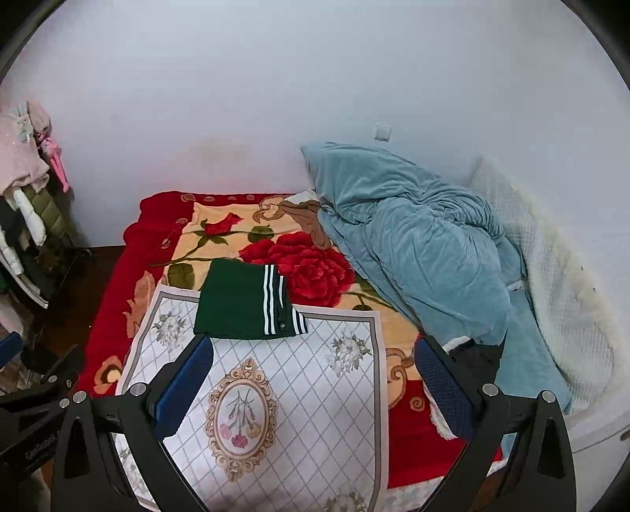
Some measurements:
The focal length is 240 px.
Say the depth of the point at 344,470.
It's 18.2 inches away.
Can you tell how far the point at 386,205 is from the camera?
It's about 32.2 inches away.
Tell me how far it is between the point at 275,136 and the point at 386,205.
They're about 23.7 inches apart.
